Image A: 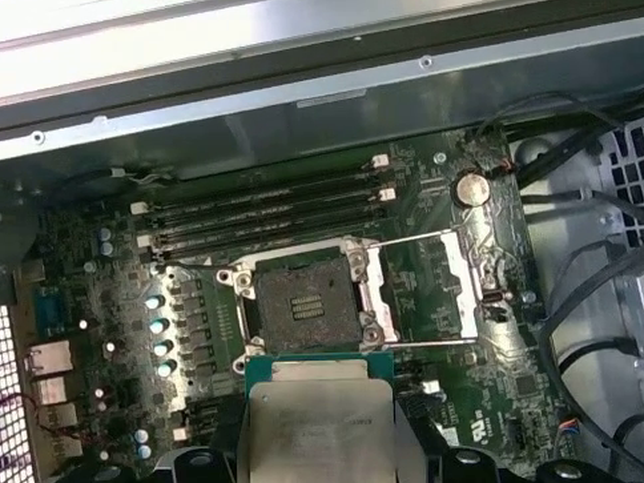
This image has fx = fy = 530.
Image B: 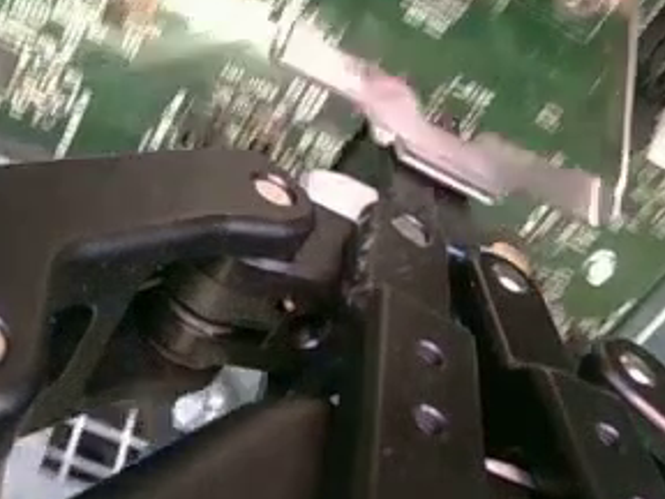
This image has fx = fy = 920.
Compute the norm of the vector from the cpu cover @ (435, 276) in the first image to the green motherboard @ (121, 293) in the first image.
approx. 19.5 centimetres
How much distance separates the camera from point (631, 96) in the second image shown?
approx. 19.2 centimetres
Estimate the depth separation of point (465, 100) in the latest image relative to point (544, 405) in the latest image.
approx. 10.1 centimetres
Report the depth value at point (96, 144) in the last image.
approx. 20.6 centimetres
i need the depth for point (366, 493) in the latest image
approx. 7.1 centimetres
